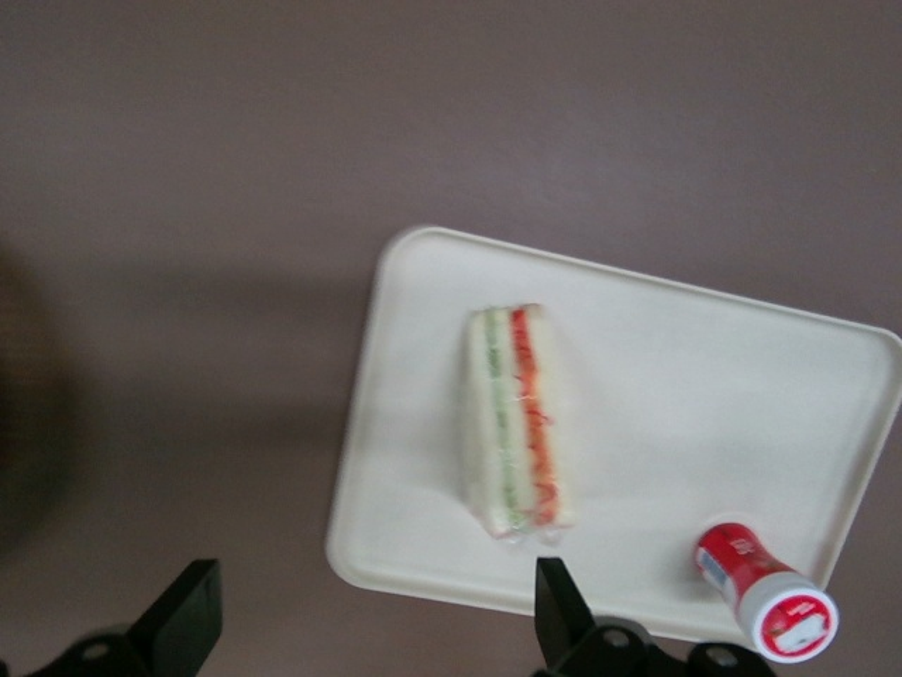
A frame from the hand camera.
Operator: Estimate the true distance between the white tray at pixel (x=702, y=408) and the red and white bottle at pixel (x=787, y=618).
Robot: 136 mm
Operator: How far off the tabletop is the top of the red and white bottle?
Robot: 86 mm
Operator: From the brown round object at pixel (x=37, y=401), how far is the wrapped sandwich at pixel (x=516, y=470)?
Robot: 327 mm
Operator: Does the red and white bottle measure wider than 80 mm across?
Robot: no
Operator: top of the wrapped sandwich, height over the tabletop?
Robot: 60 mm
